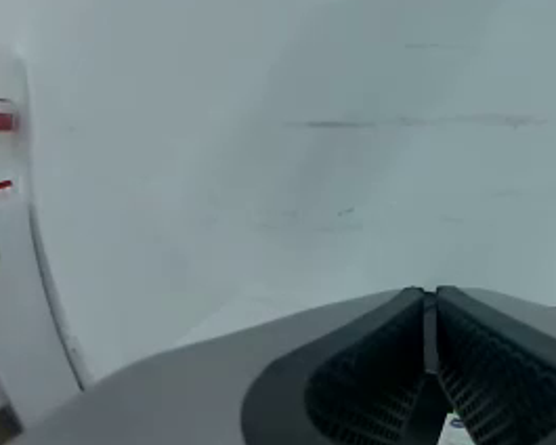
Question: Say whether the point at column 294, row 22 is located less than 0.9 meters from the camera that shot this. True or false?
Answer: True.

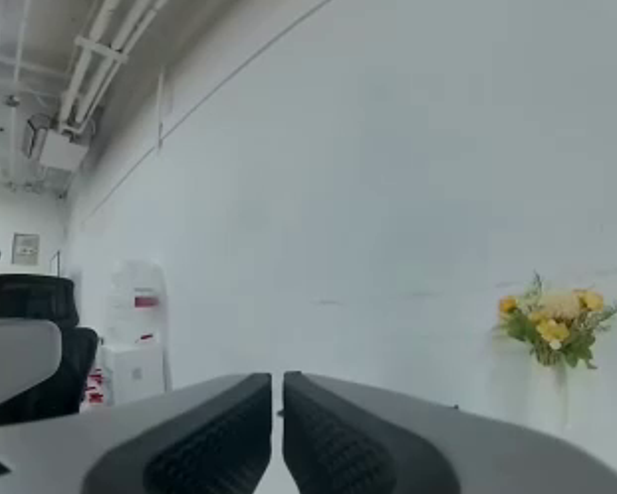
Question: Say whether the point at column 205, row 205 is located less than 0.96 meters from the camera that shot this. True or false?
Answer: False.

